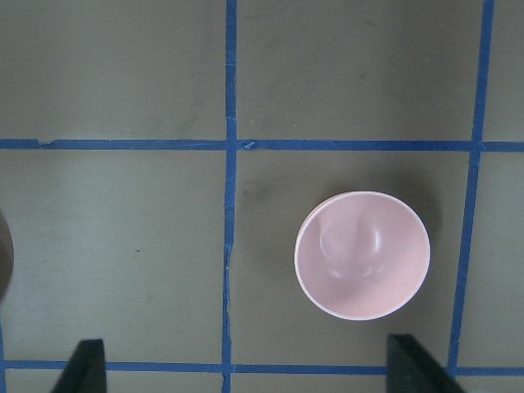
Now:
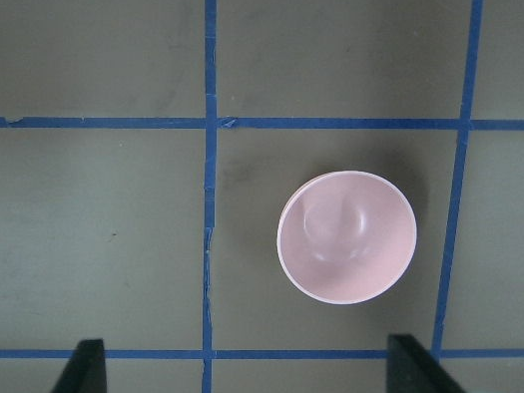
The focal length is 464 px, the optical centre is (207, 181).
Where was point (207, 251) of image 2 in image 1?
[226, 268]
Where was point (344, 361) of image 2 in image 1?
[361, 377]
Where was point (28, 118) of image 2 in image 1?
[59, 140]
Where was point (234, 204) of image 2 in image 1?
[252, 223]
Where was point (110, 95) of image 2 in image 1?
[136, 118]
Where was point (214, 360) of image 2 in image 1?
[233, 374]
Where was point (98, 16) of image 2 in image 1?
[126, 45]
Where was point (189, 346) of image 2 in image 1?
[208, 360]
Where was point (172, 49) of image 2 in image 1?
[194, 76]
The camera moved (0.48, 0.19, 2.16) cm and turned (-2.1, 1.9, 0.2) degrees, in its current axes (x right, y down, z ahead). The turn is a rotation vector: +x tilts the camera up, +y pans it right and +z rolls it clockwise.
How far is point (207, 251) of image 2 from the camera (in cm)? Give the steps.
In image 1: (226, 268)
Lens distortion: small
Without the rotation = (226, 268) rotated by (2.1, -1.9, -0.2) degrees = (211, 250)
Parallax in x = 211 − 207 = 4 px, too small to triangulate
Estimated depth ≈ 45.8 cm
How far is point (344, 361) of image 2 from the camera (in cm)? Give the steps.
In image 1: (361, 377)
Lens distortion: small
Without the rotation = (361, 377) rotated by (2.1, -1.9, -0.2) degrees = (343, 355)
Parallax in y = 355 − 361 = -6 px, too small to triangulate
Estimated depth ≈ 48.5 cm
